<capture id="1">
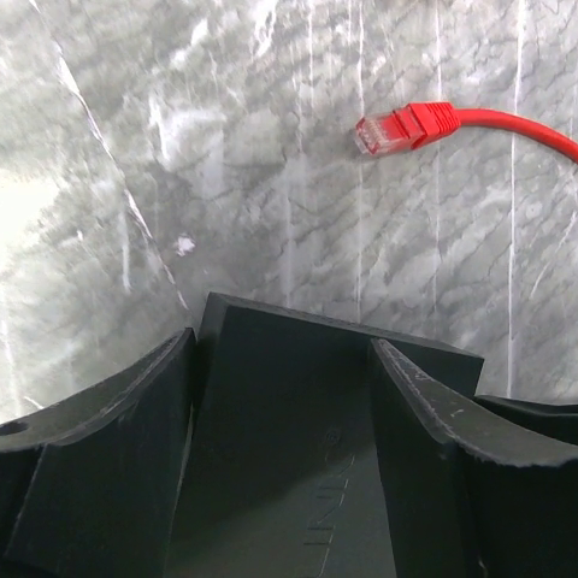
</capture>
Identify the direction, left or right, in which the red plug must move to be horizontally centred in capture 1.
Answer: left
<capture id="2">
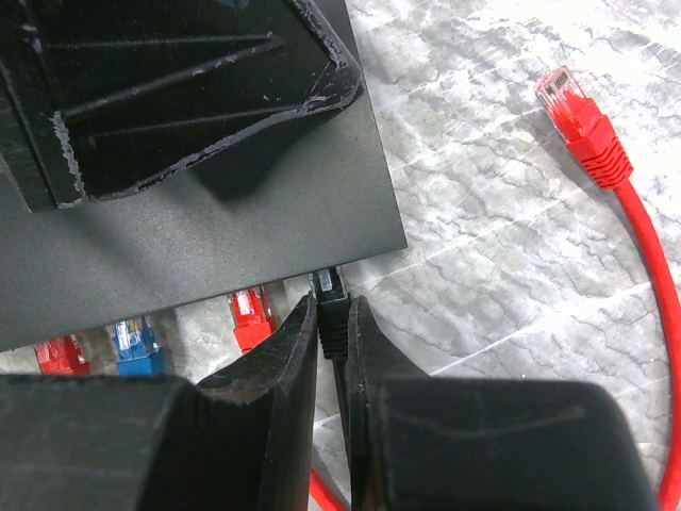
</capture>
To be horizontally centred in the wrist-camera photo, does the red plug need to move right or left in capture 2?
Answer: left
